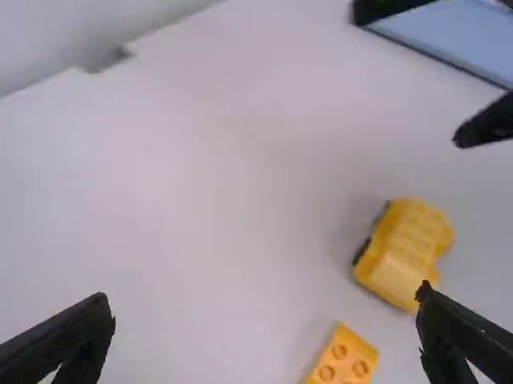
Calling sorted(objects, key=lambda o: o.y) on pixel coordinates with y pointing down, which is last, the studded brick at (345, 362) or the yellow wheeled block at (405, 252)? the studded brick
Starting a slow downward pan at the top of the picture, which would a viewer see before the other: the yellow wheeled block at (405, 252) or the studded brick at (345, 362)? the yellow wheeled block
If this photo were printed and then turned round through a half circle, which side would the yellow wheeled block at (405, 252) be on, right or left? left
